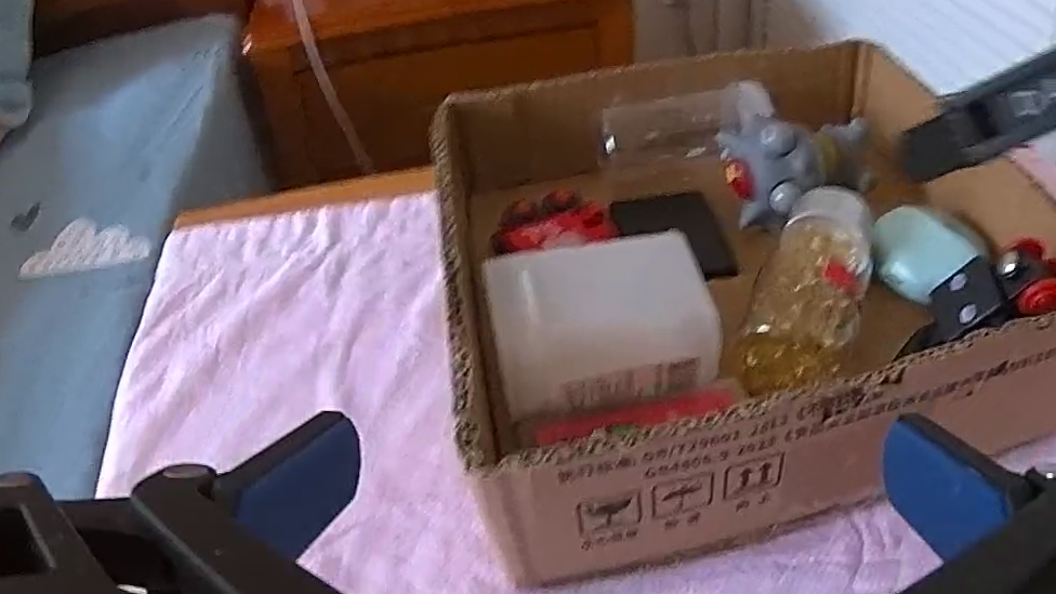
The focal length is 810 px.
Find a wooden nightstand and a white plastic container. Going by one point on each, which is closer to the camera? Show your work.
Wooden nightstand: pixel (411, 27), depth ≈ 90.7 cm
White plastic container: pixel (616, 320), depth ≈ 29.8 cm
Compare the depths: 29.8 < 90.7
Answer: white plastic container
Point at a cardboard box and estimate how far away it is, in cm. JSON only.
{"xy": [760, 466], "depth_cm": 25.2}
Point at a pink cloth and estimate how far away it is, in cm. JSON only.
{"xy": [273, 320], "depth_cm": 38.6}
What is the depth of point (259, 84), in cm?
94.3
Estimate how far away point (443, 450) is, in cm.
32.2
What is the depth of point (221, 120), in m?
0.805
